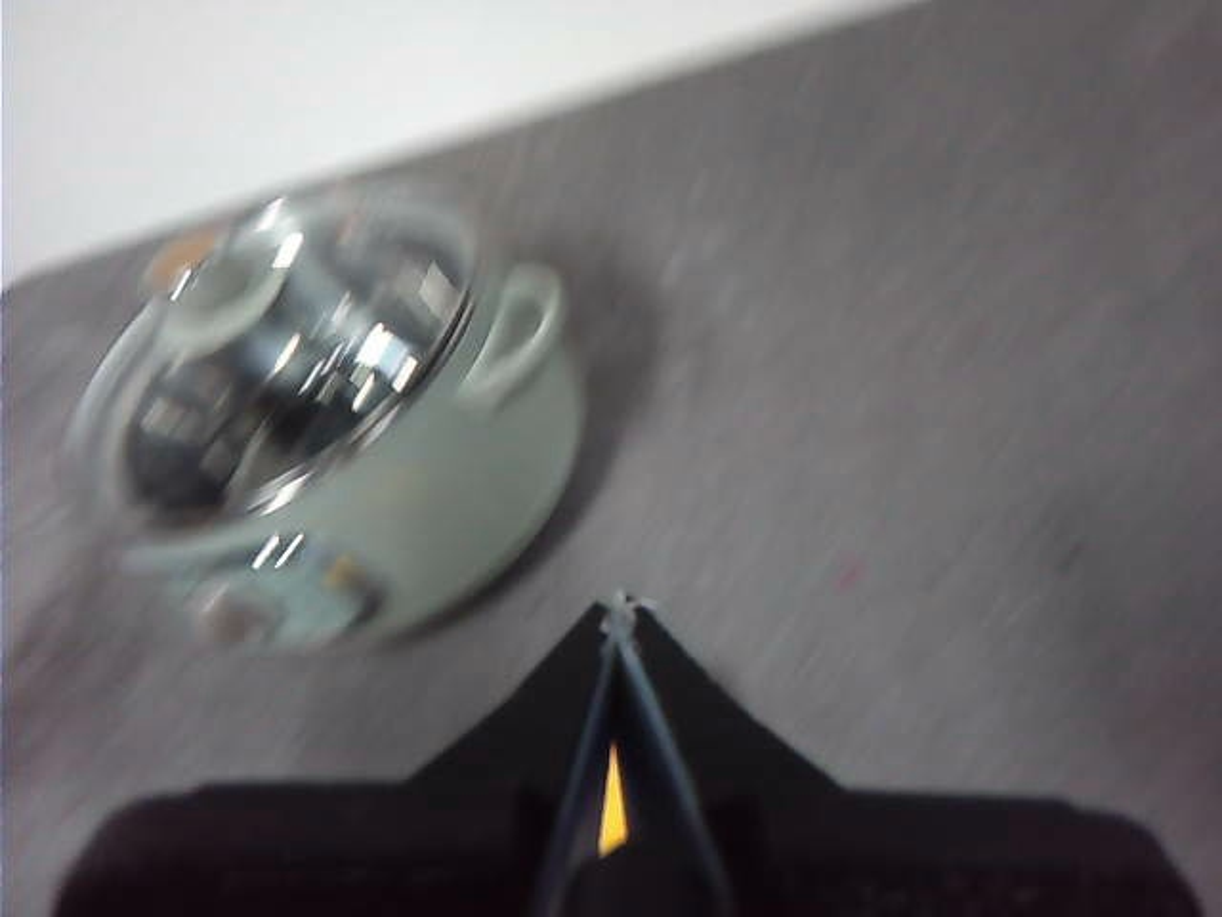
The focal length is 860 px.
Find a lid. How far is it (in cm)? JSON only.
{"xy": [273, 352], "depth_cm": 49.5}
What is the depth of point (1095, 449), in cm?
38.0
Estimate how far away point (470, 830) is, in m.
0.054
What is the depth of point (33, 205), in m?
0.894
